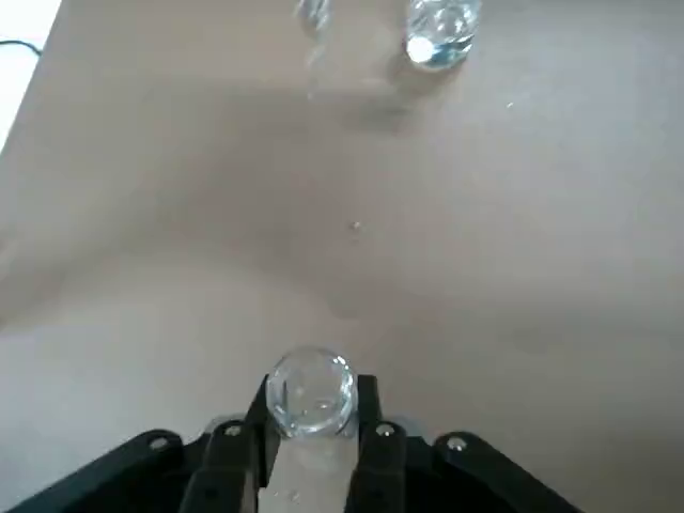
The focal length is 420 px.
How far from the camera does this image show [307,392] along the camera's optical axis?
131mm

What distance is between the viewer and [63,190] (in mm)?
371

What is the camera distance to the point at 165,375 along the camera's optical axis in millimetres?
320

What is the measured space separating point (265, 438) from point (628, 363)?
273 millimetres

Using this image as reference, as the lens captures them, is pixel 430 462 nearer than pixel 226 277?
Yes

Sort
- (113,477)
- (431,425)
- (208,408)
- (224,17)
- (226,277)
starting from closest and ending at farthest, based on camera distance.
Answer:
(113,477), (431,425), (208,408), (226,277), (224,17)

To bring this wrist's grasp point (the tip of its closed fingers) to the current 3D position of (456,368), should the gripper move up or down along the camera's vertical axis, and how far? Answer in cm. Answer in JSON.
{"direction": "down", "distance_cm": 2.5}

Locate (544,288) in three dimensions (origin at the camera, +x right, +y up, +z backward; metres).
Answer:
(0.146, -0.019, -0.300)

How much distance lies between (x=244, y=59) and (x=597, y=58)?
30.3 cm

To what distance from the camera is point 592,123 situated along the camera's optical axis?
0.324 m

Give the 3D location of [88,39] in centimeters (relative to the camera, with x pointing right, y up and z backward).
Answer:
(-25.5, 22.3, -40.9)

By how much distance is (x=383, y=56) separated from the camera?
362 millimetres

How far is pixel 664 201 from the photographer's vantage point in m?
0.303

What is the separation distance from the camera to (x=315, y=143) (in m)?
0.350

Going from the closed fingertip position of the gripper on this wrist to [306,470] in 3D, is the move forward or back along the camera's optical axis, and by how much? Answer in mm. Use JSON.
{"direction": "forward", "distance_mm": 135}

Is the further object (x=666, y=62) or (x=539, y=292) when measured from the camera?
(x=666, y=62)

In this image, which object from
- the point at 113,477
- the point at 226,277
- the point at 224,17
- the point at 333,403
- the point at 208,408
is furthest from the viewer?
the point at 224,17

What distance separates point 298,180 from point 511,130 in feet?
0.578

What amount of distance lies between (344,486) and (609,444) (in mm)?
179

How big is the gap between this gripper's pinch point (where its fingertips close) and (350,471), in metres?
0.162

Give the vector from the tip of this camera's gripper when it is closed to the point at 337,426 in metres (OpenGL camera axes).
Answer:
(0.006, 0.001, 0.030)

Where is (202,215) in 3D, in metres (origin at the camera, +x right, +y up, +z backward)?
(-0.119, 0.040, -0.348)

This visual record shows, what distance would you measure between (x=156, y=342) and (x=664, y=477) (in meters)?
0.366

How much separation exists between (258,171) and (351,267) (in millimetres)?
116

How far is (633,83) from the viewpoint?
327mm

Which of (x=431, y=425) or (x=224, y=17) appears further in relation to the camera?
(x=224, y=17)

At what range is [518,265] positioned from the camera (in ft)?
1.003
